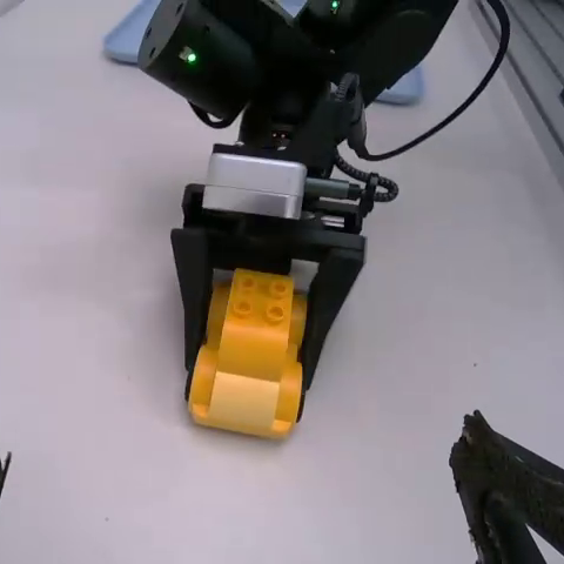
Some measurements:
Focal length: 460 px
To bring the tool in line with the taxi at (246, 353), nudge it right.
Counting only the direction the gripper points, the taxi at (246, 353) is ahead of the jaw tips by 0.122 metres.
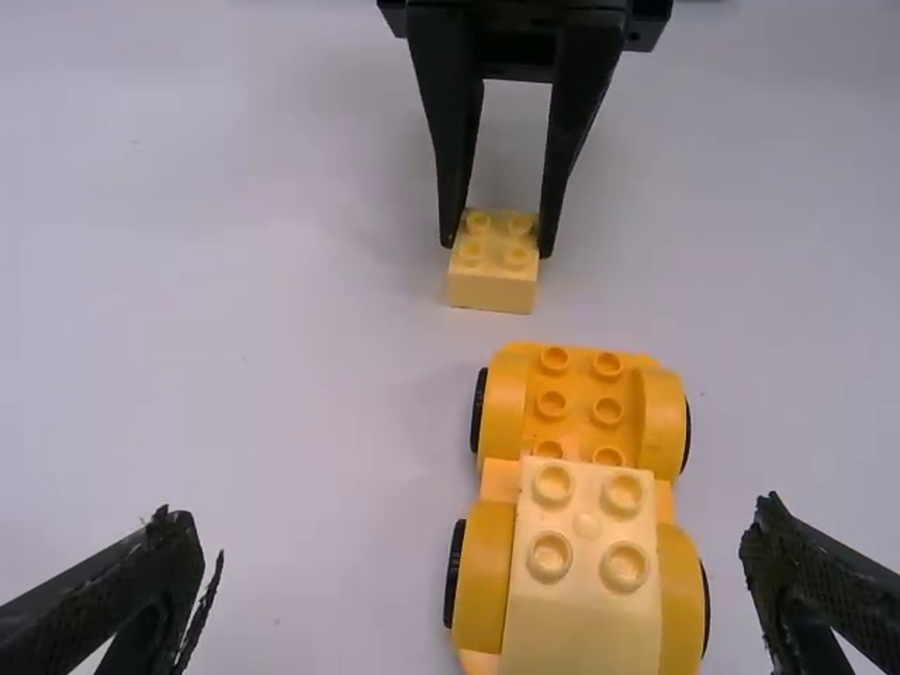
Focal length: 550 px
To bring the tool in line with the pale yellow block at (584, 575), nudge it right.
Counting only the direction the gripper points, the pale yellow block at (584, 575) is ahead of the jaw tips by 0.014 metres.
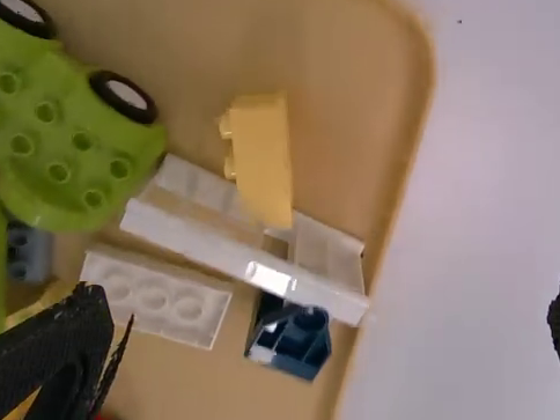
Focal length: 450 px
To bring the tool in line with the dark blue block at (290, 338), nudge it left.
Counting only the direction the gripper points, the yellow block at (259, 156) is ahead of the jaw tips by 0.083 metres.
